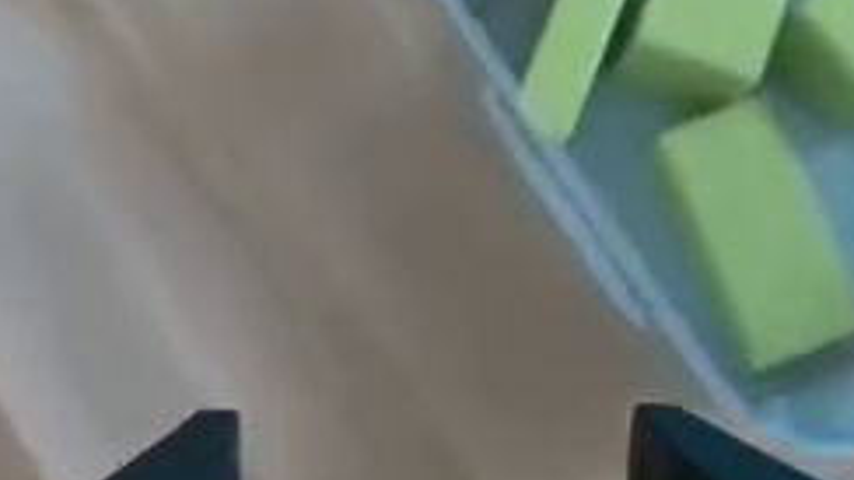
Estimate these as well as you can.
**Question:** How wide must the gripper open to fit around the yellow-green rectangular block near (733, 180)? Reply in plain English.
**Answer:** It measures about 3.3 cm.

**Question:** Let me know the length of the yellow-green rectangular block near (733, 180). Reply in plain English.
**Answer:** 6.0 cm, roughly.

